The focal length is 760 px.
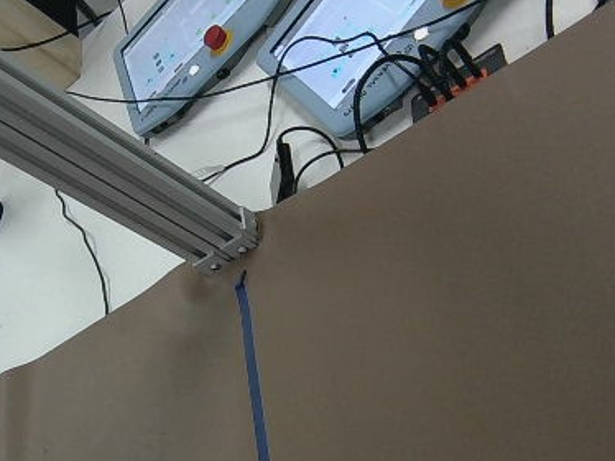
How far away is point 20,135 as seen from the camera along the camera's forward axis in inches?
20.33

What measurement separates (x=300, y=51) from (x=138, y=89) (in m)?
0.302

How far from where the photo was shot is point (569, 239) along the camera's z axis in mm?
495

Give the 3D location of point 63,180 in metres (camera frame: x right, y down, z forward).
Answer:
(-0.182, -0.038, 0.557)

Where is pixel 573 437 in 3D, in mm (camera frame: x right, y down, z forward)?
(149, 117, 441)

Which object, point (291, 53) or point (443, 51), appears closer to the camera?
point (443, 51)

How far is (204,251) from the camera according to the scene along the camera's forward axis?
2.145ft

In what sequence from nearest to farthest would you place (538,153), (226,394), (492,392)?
(492,392) < (538,153) < (226,394)

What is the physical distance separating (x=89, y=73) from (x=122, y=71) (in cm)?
16.5

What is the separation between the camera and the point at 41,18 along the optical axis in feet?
4.089

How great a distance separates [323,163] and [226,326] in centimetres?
23.5

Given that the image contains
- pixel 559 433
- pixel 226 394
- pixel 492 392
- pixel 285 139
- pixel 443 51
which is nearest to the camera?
pixel 559 433

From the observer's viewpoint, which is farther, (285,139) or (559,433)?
(285,139)

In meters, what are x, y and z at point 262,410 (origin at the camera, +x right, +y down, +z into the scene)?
(-0.035, 0.140, 0.585)

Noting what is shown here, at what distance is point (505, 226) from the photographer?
527mm

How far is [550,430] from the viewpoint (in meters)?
0.450

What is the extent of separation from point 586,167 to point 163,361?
0.384 meters

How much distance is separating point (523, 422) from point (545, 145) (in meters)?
0.187

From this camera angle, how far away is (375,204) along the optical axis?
0.602 m

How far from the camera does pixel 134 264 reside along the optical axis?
0.956 metres

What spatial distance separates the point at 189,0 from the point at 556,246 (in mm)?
735

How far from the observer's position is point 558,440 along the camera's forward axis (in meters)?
0.446

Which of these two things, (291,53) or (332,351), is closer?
(332,351)
